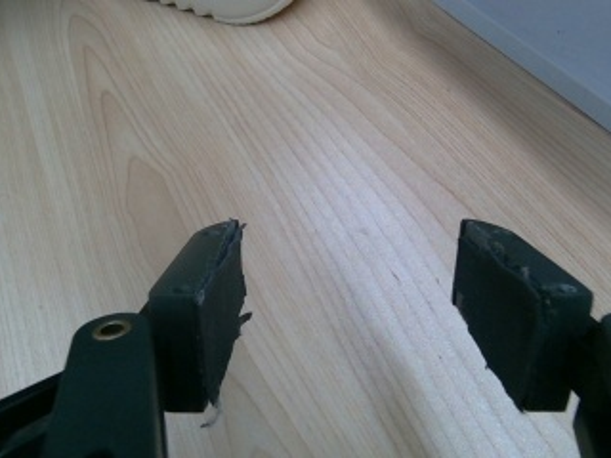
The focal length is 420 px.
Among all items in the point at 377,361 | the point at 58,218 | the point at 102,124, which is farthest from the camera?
the point at 102,124

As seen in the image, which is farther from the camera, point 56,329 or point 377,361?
point 56,329

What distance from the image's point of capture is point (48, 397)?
0.215 ft

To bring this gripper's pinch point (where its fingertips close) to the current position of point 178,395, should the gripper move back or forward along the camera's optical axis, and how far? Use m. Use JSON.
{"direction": "back", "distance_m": 0.039}

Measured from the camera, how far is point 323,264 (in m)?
0.18

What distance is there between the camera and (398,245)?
182 mm

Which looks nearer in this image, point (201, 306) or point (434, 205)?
point (201, 306)

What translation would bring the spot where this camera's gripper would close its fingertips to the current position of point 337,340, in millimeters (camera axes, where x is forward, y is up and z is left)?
(54, -38, -1)

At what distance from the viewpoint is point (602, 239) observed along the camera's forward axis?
6.73 inches

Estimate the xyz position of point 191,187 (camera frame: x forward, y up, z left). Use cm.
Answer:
(21.0, 2.1, 5.7)

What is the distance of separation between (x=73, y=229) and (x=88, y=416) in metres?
0.18

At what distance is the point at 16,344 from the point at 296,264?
0.13 m

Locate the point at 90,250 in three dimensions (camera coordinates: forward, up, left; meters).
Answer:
(0.201, -0.011, 0.103)

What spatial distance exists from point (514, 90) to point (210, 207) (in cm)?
16.7

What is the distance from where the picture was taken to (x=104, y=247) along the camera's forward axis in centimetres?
20.1

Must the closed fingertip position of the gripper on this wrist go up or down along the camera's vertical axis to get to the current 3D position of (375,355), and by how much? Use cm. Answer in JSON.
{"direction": "down", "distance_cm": 4.3}

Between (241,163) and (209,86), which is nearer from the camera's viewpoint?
(241,163)

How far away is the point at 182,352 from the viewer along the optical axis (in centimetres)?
7.1

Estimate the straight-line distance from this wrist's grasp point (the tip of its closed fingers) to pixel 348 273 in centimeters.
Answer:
6.8

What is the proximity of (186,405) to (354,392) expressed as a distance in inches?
3.81

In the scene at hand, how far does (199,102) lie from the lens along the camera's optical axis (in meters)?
0.24

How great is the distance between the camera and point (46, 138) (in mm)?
240

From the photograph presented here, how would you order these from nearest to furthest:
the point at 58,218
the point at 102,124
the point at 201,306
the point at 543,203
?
the point at 201,306 < the point at 543,203 < the point at 58,218 < the point at 102,124

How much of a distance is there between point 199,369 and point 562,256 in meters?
0.16

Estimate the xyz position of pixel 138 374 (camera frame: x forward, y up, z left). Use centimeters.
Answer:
(5.9, -2.1, 2.3)

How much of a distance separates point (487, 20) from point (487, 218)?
0.12 m

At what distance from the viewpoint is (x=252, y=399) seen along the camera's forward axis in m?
0.16
